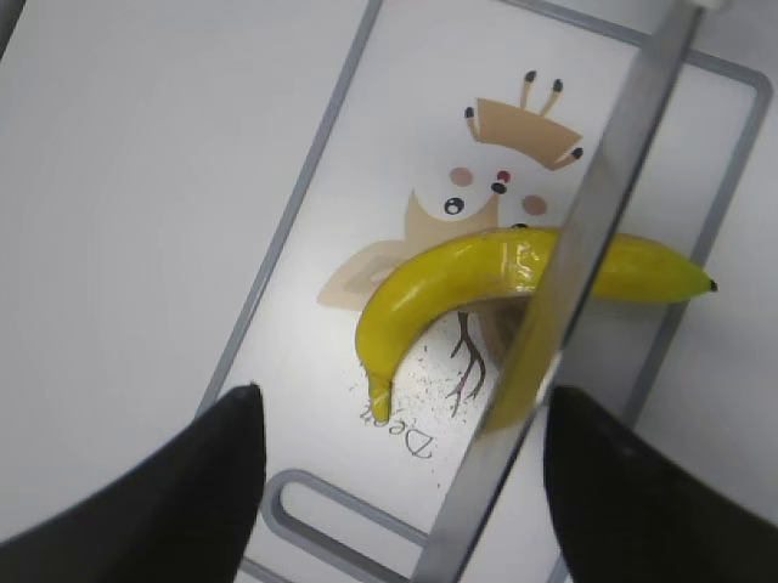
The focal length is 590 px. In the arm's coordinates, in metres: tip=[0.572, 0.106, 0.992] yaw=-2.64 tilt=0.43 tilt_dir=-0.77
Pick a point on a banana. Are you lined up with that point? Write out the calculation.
Banana: pixel (492, 264)
Where the gripper would land: (448, 352)
Offset right in the image ≈ 0.023 m
Offset up in the image ≈ 0.048 m
Image right, in the arm's axes = (cos(yaw), sin(yaw)) = (cos(-2.64), sin(-2.64)) = (-0.877, -0.481)
Image up, in the arm's axes = (-sin(yaw), cos(yaw)) = (0.481, -0.877)
Move = offset right × image right + offset up × image up = 0.023 × (-0.877, -0.481) + 0.048 × (0.481, -0.877) = (0.003, -0.053) m
Goal = tip + move = (0.572, 0.106) + (0.003, -0.053) = (0.575, 0.053) m
Distance to move = √(0.003² + (-0.053)²) = 0.053 m
Lined up (within 0.02 m)? 0.053 ≥ 0.02, so no
